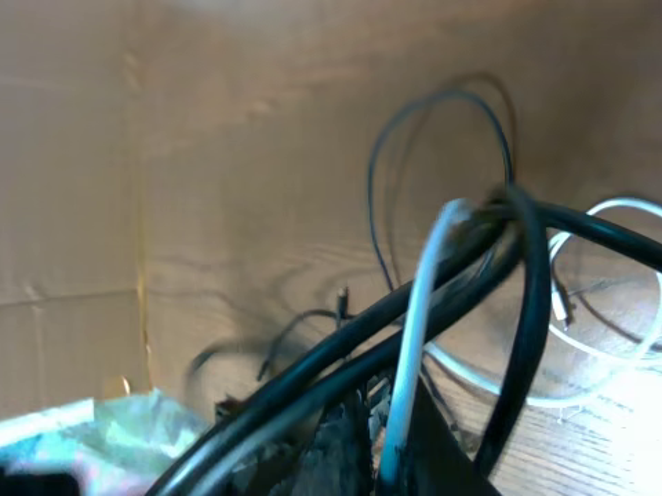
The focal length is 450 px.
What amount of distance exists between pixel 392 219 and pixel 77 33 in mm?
798

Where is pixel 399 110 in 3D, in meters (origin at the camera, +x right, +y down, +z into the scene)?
(0.058, -0.115, 0.372)

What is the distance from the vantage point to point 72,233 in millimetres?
860

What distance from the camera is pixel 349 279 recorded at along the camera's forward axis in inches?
17.12

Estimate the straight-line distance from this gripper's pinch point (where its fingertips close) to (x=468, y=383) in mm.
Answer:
267

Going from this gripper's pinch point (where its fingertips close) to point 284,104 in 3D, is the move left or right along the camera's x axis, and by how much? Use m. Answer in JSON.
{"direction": "left", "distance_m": 0.058}

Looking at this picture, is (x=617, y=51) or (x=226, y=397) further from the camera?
(x=226, y=397)

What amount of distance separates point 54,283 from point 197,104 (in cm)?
43.8

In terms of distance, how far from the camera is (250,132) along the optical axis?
56.8 centimetres

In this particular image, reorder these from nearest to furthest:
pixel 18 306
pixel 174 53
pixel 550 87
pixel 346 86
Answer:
pixel 550 87, pixel 346 86, pixel 174 53, pixel 18 306

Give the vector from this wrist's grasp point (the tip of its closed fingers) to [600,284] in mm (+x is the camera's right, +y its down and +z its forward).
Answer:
(154, -12, 160)

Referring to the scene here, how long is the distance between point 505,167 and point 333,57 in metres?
0.223

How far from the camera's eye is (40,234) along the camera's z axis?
2.727 feet

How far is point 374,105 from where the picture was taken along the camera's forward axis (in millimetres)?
395

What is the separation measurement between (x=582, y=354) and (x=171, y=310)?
2.340 feet

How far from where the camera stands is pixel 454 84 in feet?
1.075

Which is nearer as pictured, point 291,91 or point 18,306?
point 291,91

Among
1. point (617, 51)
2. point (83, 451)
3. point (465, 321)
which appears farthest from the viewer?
point (83, 451)

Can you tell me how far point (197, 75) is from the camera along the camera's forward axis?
26.95 inches

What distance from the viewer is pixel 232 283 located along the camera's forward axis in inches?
24.93

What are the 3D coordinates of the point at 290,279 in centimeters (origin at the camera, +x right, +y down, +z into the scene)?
(-4.5, 3.5, 51.7)

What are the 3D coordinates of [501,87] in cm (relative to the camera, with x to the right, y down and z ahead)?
(11.7, -11.0, 29.7)

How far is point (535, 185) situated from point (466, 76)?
9.8 centimetres

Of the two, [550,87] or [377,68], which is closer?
[550,87]

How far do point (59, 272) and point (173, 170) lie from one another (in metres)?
0.293

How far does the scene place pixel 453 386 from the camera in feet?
1.134

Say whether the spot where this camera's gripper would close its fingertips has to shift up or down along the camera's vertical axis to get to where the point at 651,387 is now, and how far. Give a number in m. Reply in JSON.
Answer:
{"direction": "down", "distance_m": 0.044}
